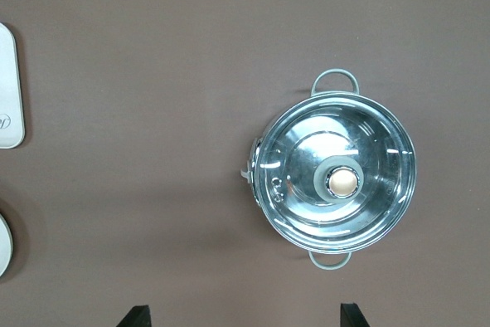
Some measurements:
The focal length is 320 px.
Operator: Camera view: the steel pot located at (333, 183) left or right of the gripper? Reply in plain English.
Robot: To center on the steel pot located at (333, 183), the arm must translate right.
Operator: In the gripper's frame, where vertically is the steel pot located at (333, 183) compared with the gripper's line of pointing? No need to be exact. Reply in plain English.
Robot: To line the gripper up with the steel pot located at (333, 183) in its own frame, it must move 4 centimeters up.
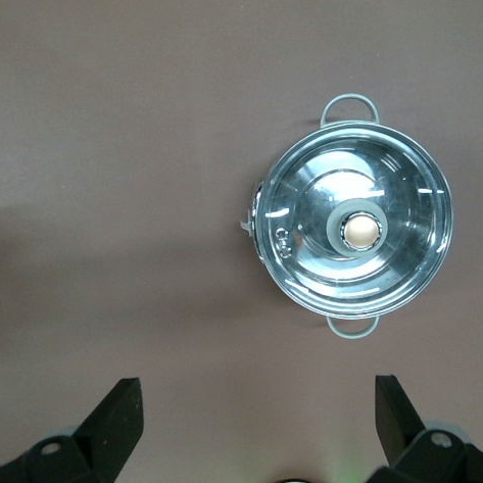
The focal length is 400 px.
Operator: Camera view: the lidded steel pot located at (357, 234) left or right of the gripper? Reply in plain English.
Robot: To center on the lidded steel pot located at (357, 234), the arm must translate right.
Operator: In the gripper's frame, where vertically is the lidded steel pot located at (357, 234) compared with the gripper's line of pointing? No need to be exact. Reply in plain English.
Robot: To line the gripper up with the lidded steel pot located at (357, 234) in its own frame, it must move 3 centimeters up.
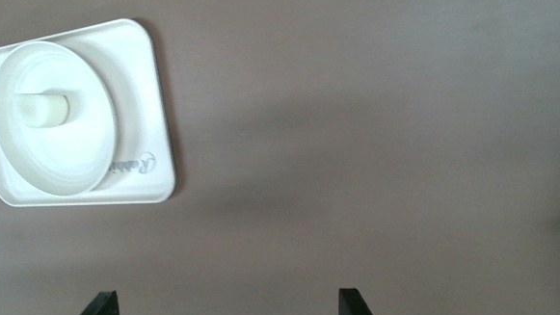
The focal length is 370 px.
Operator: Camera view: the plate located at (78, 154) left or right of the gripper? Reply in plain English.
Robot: To center on the plate located at (78, 154), the arm must translate left.
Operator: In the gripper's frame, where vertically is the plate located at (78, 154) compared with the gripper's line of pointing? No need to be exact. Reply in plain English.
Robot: To line the gripper up with the plate located at (78, 154) in its own frame, it must move 3 centimeters up.
